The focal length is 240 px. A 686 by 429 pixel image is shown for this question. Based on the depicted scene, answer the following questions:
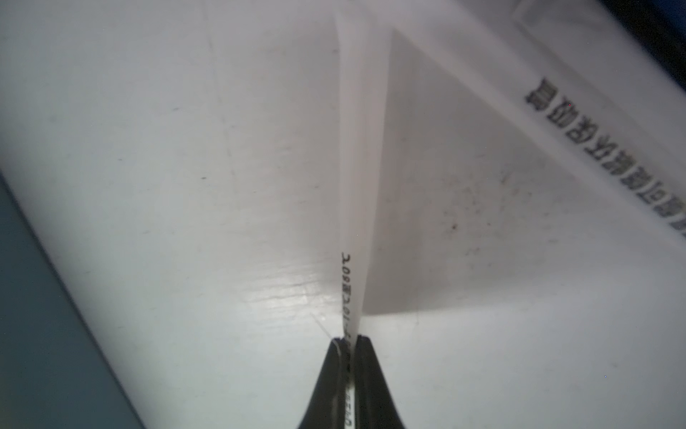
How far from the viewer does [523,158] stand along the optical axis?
8.2 cm

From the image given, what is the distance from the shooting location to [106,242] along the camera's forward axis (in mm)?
108

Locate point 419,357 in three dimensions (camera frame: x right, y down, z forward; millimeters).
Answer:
(35, 61, 110)

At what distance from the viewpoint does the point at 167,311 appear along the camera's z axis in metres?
0.116

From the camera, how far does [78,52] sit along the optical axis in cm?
8.6

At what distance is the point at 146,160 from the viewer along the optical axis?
0.313ft

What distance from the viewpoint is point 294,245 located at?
0.329ft

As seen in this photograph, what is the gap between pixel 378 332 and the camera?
109 mm

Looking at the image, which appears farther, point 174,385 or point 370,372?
point 174,385

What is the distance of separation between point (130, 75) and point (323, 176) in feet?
0.254

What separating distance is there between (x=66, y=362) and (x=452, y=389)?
0.183m

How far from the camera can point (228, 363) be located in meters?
0.122

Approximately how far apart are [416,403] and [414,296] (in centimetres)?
5.7

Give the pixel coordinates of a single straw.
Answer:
[363, 186]

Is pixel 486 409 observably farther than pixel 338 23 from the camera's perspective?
Yes

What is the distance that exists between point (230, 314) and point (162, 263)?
0.037 metres

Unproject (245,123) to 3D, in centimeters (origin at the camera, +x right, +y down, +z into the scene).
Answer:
(-3.5, -3.1, 8.8)
